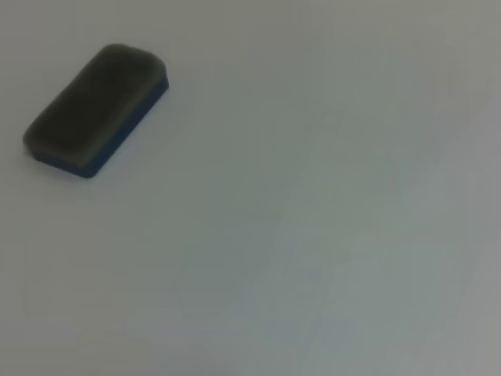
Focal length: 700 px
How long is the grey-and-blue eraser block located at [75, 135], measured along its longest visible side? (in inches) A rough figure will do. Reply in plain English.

It measures roughly 4 in.

